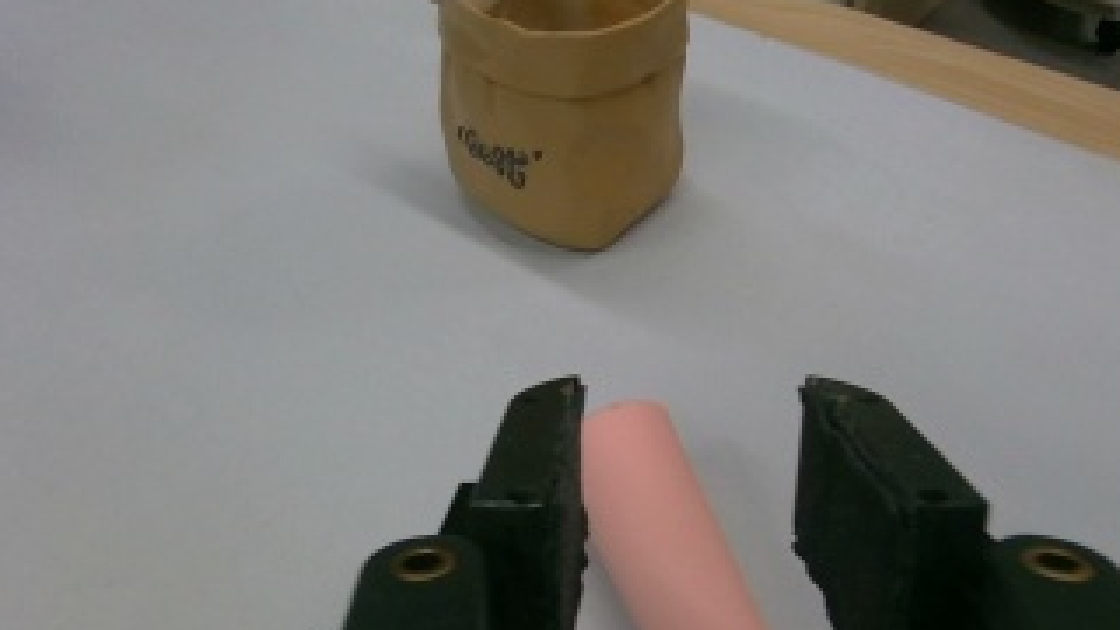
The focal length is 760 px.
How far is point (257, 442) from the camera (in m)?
0.21
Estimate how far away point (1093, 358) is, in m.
0.23
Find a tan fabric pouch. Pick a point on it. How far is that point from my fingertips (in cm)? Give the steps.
Where the fingertips would meet: at (684, 450), depth ≈ 11.2 cm
Tan fabric pouch: at (561, 64), depth ≈ 20.6 cm
Forward = object depth - fingertip depth = 20.6 - 11.2 = 9.4 cm
Right of the fingertips ≈ -2.6 cm
Down from the fingertips ≈ -9.8 cm
Total distance = √(forward² + right² + down²) = √(9.4² + (-2.6)² + (-9.8)²) = 13.8 cm
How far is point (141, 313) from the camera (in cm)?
24.4
